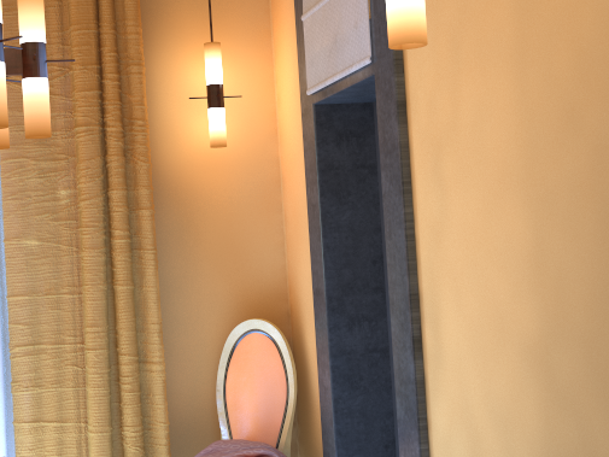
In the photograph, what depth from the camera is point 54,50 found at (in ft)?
17.3

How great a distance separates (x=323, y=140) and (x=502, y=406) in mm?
1957

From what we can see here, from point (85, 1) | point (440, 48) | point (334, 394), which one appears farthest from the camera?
point (85, 1)

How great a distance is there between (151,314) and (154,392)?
392 mm

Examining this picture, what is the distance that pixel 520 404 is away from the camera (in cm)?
318

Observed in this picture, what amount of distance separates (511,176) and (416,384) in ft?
3.45

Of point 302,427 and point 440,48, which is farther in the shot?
point 302,427

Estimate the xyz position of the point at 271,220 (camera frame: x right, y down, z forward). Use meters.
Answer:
(-0.18, -0.05, 5.70)

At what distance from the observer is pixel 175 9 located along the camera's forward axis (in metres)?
5.58

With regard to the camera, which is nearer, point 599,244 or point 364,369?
point 599,244

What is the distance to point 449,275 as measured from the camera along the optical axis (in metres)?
3.63

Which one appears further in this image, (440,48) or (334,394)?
(334,394)

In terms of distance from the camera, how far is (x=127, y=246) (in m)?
5.28

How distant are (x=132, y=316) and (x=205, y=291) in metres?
0.48

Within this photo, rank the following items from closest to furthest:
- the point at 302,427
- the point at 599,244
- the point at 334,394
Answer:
the point at 599,244 → the point at 334,394 → the point at 302,427

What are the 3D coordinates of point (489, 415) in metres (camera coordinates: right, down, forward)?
(0.57, 0.58, 3.40)

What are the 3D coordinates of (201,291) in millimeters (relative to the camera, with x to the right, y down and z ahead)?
(-539, 329, 5589)

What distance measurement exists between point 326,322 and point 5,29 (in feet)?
7.02

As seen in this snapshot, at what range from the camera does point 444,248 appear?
365 cm

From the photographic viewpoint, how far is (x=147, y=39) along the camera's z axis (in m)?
5.54

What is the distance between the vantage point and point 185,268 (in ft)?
18.3

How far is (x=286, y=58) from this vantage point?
5477 millimetres

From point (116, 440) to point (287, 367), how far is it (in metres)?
0.93
